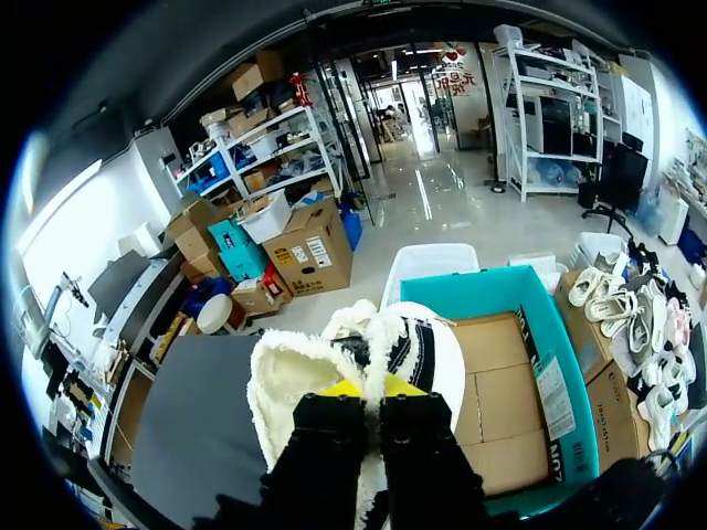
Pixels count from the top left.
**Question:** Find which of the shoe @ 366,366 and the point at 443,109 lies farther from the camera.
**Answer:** The point at 443,109

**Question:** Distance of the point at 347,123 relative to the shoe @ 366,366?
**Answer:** 2.29 metres

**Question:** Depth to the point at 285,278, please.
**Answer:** 1.74 metres

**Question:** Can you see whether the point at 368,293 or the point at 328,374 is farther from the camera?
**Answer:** The point at 368,293

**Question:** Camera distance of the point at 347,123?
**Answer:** 1.80 metres

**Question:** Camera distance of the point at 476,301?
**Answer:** 0.38 metres

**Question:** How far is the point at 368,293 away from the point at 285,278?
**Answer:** 0.66 metres

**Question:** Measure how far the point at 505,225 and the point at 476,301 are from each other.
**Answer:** 1.89 metres

